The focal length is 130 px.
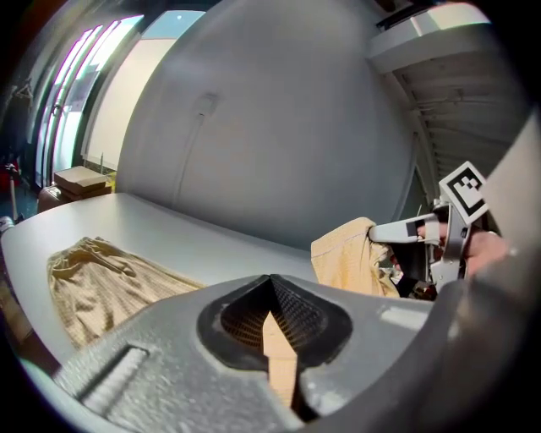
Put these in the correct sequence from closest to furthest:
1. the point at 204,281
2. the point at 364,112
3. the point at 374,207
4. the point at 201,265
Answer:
the point at 204,281 < the point at 201,265 < the point at 364,112 < the point at 374,207

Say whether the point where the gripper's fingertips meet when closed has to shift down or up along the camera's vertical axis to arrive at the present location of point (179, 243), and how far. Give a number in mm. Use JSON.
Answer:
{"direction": "down", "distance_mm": 37}

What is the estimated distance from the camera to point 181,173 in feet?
1.65

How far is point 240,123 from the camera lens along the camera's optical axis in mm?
505

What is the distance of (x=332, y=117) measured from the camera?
23.25 inches

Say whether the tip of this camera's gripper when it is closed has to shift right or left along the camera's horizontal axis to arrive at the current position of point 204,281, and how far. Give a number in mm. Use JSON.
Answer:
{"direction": "left", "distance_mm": 154}

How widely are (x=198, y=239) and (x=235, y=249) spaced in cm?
13.1

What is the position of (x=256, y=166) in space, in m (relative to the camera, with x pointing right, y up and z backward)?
(-0.063, 0.227, -0.584)

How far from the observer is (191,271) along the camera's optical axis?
25.6cm

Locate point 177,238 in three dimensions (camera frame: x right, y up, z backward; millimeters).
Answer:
(-286, -79, -344)

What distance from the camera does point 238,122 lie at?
50.2 centimetres

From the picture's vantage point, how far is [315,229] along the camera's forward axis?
2.589 ft

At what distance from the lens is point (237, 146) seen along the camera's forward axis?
536 mm

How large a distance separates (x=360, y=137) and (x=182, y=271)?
1.13 metres

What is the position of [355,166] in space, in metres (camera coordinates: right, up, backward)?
(0.574, 0.320, -0.733)

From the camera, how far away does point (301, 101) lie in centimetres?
52.9

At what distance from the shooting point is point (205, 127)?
1.553 feet

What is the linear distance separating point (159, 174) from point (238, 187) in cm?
39.0

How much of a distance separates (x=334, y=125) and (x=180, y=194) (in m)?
0.91

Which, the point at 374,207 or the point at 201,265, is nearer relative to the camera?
the point at 201,265

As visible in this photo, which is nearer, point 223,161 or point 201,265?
point 201,265

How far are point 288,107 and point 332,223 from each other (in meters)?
0.75

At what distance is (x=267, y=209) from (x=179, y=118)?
615 mm

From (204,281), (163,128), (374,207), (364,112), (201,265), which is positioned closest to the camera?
(204,281)

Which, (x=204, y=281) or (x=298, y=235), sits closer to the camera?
(x=204, y=281)

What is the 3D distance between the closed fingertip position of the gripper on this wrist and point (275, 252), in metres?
0.42

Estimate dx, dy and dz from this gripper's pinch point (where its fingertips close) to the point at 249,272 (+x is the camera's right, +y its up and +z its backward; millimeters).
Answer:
(-65, -116, -233)
